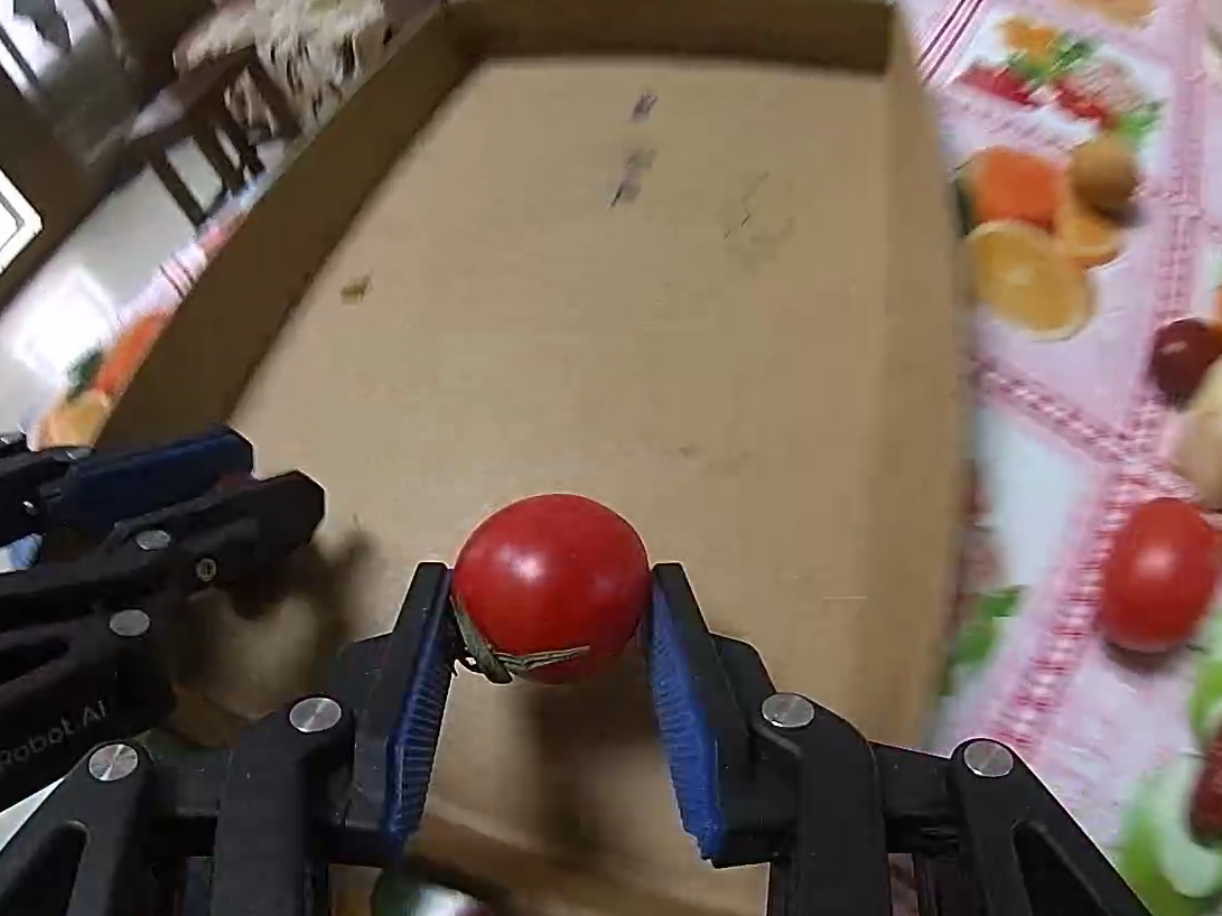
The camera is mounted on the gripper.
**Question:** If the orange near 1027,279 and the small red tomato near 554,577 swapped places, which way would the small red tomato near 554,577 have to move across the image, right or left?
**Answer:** right

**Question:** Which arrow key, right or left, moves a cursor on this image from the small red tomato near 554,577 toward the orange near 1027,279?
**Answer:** right

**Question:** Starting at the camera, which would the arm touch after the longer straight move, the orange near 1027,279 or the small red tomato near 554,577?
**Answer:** the orange

